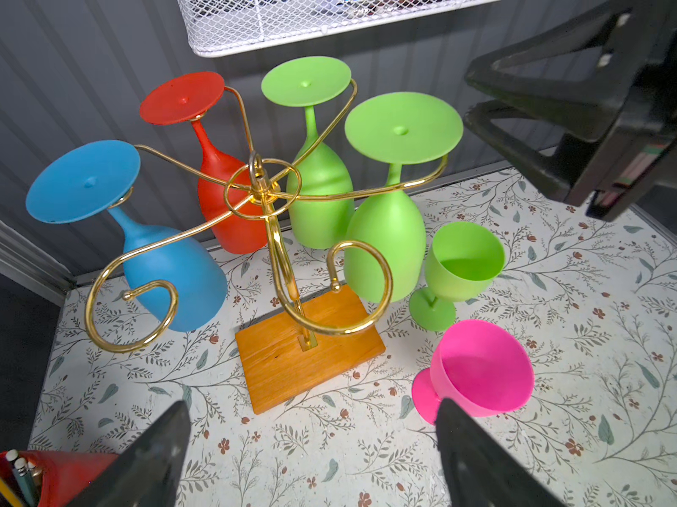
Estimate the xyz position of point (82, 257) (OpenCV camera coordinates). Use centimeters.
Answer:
(-51.8, 0.7, 52.8)

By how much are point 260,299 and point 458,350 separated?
0.324 metres

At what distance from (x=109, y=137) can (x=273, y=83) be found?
1.045 ft

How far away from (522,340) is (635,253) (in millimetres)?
285

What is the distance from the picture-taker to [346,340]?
45.0 cm

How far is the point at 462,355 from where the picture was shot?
1.189 feet

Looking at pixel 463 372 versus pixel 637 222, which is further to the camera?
pixel 637 222

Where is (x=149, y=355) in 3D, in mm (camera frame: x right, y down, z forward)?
(-320, 162, 451)

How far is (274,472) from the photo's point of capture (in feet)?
1.225

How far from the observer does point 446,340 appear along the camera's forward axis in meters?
0.319

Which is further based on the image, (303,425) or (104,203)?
(303,425)

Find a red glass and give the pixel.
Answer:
(236, 234)

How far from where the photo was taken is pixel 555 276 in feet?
1.755

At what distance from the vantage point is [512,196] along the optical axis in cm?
63.8

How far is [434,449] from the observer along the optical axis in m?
0.393

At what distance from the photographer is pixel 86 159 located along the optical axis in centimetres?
19.4

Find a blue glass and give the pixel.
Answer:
[173,276]

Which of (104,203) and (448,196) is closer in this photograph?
(104,203)

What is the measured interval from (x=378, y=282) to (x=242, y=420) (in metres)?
0.298
